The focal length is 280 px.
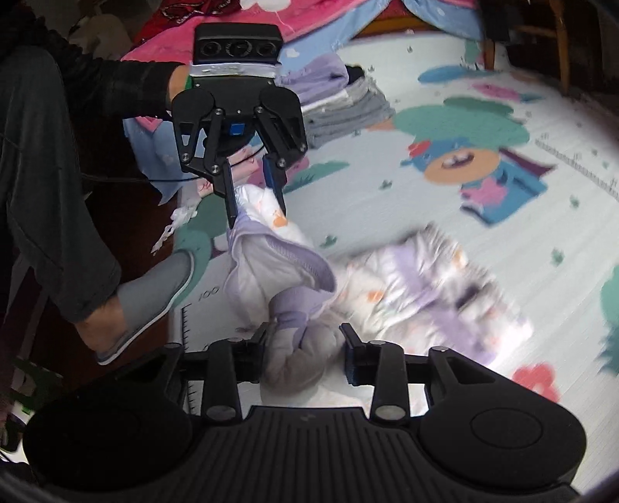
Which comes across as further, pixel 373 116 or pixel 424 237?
pixel 373 116

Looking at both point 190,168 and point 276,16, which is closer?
point 190,168

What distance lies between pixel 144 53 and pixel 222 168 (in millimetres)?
647

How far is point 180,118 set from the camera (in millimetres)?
205

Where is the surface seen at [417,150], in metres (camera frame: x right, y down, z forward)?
(0.222, -0.218, 0.506)

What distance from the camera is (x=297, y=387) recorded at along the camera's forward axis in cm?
10.5

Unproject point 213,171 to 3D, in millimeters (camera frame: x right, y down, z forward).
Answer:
(-70, -71, 212)

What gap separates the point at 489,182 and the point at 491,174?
1.02 inches

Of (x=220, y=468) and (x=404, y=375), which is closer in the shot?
(x=220, y=468)

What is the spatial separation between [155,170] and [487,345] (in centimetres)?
86.0

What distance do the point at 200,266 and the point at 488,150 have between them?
57.6 centimetres

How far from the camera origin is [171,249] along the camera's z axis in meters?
0.557

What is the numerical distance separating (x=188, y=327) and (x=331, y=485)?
39.6cm

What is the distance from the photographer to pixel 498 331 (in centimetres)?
21.1

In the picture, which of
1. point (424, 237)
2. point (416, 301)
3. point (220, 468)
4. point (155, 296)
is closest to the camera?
point (220, 468)

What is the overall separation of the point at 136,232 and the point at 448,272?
734 mm

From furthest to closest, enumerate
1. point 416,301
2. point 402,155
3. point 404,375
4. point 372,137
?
1. point 372,137
2. point 402,155
3. point 416,301
4. point 404,375

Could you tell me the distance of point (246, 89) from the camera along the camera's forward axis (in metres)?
0.231

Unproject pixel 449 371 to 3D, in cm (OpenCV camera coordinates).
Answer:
(4.0, 3.0, 6.9)

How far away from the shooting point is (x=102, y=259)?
0.363m

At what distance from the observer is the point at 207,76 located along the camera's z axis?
0.703 feet

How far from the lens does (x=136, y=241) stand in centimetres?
65.0

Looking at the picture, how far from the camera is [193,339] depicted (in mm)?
369
